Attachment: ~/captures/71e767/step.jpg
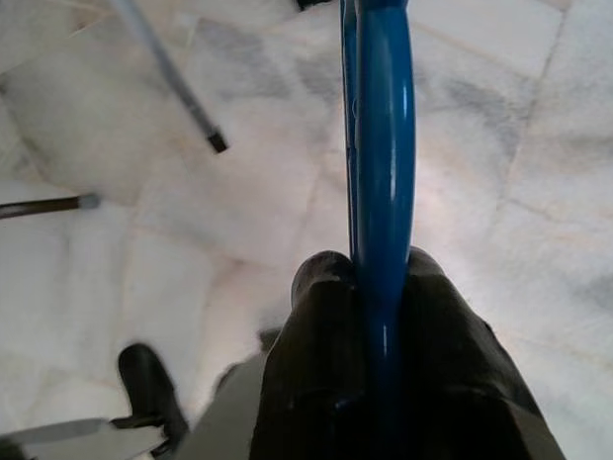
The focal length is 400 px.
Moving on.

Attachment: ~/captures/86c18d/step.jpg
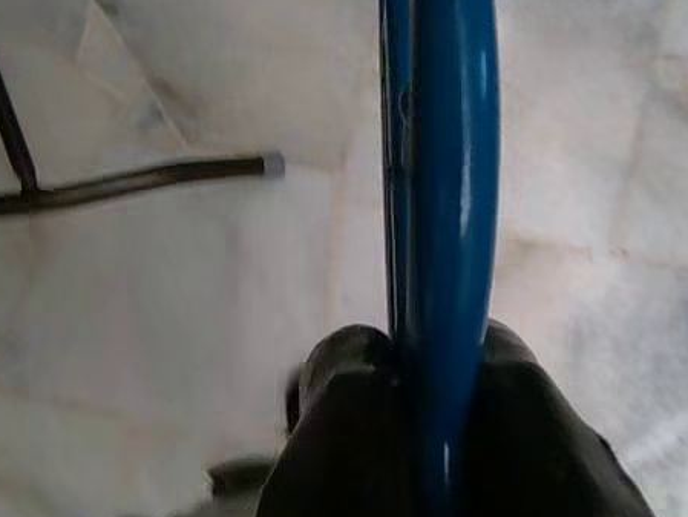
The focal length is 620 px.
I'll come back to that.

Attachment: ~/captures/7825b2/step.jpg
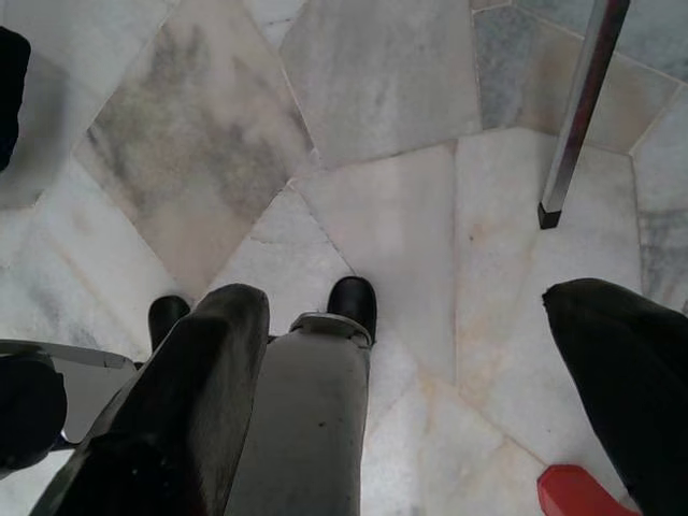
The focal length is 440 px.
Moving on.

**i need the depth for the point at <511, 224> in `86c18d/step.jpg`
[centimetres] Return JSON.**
{"result_cm": 62.3}

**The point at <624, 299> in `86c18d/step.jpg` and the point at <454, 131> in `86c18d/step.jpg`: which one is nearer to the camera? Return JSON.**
{"result": "point at <454, 131> in `86c18d/step.jpg`"}

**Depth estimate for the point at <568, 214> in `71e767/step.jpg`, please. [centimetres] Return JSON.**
{"result_cm": 61.4}

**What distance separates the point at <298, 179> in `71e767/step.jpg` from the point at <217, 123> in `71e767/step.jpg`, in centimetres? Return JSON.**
{"result_cm": 16.5}

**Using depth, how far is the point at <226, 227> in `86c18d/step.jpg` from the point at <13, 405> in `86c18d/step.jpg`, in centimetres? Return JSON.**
{"result_cm": 29.3}

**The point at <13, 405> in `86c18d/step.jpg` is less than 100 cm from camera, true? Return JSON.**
{"result": true}

